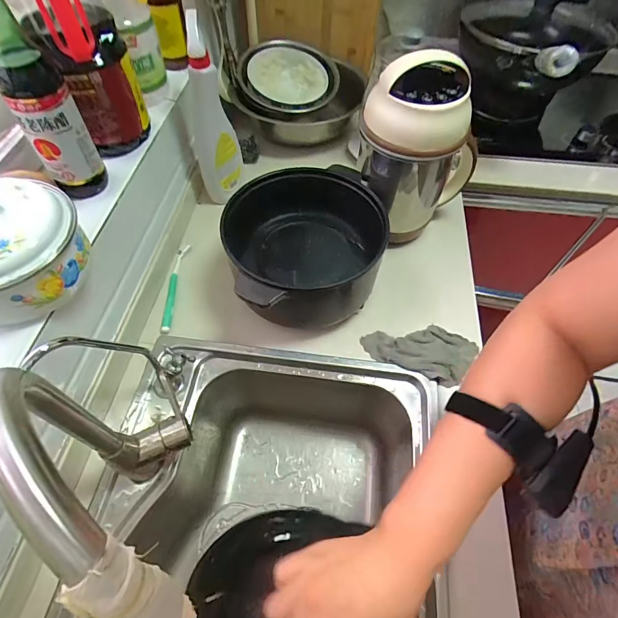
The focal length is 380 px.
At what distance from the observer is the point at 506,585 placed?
1.468 feet

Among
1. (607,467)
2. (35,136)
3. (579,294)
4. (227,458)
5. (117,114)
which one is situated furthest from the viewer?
(227,458)

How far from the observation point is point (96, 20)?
1.594 feet

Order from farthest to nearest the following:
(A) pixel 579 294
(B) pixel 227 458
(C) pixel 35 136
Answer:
1. (B) pixel 227 458
2. (C) pixel 35 136
3. (A) pixel 579 294

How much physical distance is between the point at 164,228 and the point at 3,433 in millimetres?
675

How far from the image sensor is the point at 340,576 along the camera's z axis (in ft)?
0.982

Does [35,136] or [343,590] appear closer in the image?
[343,590]

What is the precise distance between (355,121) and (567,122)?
603 mm

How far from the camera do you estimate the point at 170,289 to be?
0.650 m

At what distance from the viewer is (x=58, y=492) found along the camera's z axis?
18.1 cm

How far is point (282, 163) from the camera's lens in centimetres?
92.2

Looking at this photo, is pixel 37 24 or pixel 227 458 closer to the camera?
pixel 37 24

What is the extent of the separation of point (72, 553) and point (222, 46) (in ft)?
3.351

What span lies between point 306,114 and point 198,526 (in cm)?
87.7

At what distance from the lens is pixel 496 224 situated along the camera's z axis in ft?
3.130

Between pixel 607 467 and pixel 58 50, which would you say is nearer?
pixel 607 467

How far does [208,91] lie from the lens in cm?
64.3

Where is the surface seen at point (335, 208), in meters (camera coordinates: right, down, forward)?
(0.045, -0.171, 0.649)

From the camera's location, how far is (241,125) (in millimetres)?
878

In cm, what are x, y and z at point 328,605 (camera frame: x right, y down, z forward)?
(1.5, 22.5, 28.8)

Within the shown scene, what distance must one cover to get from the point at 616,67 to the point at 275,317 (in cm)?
108.8

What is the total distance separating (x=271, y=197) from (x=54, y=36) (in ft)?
1.107

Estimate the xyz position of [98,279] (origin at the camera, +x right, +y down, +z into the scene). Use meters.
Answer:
(-0.416, -0.059, 0.748)
